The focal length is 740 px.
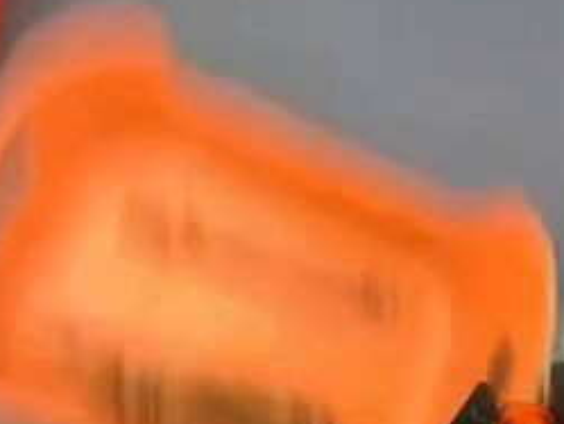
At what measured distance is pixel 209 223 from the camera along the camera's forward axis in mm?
250

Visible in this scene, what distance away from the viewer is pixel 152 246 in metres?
0.246

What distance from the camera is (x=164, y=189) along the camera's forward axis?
251 mm

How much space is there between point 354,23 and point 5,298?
0.506ft

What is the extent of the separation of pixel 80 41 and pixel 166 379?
0.116 m

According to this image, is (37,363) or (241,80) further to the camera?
(241,80)

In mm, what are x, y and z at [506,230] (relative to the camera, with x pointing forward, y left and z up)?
(215, -68, -5)

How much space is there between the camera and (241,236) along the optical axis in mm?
251

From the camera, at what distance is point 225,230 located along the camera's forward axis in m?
0.250

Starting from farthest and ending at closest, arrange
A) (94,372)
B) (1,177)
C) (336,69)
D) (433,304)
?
(336,69) → (433,304) → (94,372) → (1,177)

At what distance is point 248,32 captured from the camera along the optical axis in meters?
0.276

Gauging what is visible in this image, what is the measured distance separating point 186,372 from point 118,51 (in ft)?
0.318

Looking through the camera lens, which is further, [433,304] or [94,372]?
[433,304]

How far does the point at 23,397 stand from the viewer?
0.695 feet

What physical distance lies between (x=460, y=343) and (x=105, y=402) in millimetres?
113

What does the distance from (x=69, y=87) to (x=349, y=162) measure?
98 mm

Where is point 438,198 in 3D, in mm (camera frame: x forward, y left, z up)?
(270, -58, 5)

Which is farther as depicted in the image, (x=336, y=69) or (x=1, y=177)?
(x=336, y=69)

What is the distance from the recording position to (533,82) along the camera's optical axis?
29.1 cm

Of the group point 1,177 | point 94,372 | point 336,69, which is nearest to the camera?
point 1,177

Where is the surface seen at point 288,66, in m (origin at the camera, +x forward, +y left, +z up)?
(0.275, -0.004, 0.052)

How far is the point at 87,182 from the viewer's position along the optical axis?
246 millimetres

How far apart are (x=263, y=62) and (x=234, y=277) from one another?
80mm
